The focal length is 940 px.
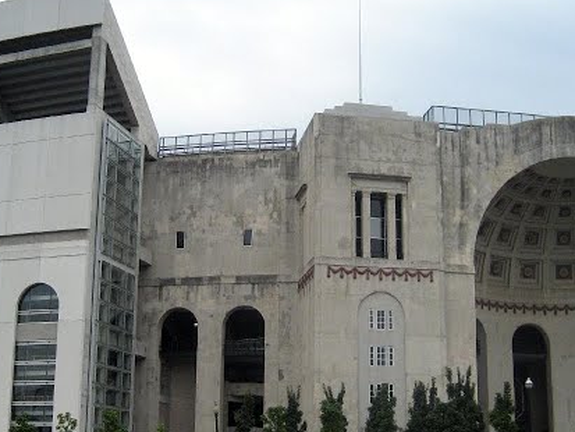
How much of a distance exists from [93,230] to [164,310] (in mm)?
8735

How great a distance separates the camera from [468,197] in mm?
57681

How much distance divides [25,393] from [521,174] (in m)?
33.8

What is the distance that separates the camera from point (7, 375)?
5646cm

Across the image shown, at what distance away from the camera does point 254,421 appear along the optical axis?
6252 centimetres

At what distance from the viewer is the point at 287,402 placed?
58.9 m

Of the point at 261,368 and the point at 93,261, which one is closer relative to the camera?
the point at 93,261

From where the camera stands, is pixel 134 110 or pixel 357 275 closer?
pixel 357 275

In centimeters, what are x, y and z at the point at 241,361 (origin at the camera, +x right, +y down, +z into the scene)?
(-336, 1063, 6832)

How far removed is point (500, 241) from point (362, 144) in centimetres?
1395

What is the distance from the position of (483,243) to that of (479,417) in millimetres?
15326

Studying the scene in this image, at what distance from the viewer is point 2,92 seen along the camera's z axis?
68380mm

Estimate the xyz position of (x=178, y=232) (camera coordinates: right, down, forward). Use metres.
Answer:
(-7.55, 1.12, 65.35)

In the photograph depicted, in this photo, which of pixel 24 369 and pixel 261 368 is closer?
pixel 24 369

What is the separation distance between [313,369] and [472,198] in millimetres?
14596

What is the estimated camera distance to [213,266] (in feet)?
210

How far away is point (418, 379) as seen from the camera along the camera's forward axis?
176 ft

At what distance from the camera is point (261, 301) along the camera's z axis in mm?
62387

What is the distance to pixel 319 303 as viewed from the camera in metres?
54.1

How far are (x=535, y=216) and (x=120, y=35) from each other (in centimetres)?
3097

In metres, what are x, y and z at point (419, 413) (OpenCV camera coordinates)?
(7.19, 10.70, 50.67)
